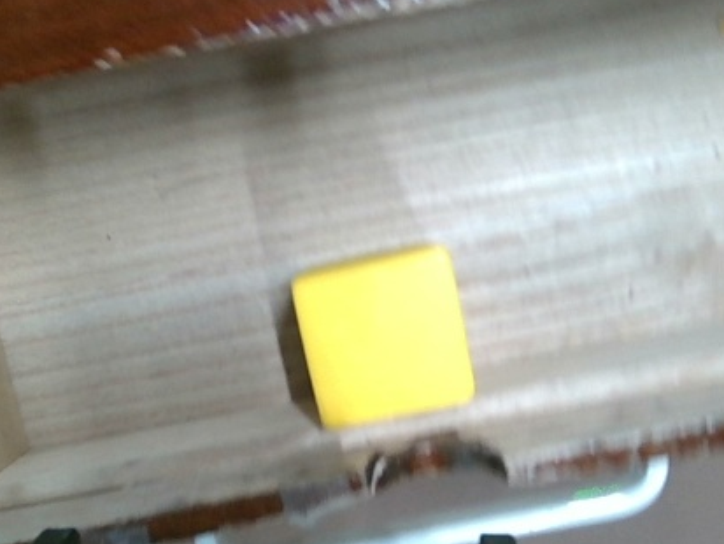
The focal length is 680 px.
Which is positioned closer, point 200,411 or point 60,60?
point 60,60

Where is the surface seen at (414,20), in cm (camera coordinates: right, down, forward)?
(1.9, -9.0, 24.8)

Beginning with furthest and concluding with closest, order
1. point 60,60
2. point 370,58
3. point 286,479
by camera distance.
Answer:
1. point 370,58
2. point 286,479
3. point 60,60

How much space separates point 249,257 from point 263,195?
0.077 feet

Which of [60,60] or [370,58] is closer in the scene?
[60,60]

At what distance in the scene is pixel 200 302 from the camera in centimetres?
25.7

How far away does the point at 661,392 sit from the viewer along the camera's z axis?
0.218 m

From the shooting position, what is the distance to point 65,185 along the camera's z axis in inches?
9.94

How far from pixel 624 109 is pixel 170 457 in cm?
20.4

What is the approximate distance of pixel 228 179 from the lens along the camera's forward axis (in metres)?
0.253

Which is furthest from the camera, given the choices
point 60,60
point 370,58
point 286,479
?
point 370,58

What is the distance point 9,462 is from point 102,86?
14.5 centimetres

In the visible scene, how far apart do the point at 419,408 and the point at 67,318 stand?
141mm

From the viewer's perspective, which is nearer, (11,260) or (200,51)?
(200,51)

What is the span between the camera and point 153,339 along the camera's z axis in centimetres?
25.8

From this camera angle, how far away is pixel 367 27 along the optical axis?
9.77 inches

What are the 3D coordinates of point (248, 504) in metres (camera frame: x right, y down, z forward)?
(-0.034, 0.069, 0.196)

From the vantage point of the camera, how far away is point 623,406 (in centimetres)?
21.5

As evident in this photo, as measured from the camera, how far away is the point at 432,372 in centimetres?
21.1

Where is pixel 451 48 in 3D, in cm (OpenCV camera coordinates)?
(3.2, -8.0, 25.0)

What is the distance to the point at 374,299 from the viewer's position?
0.209 meters

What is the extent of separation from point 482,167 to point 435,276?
0.208ft
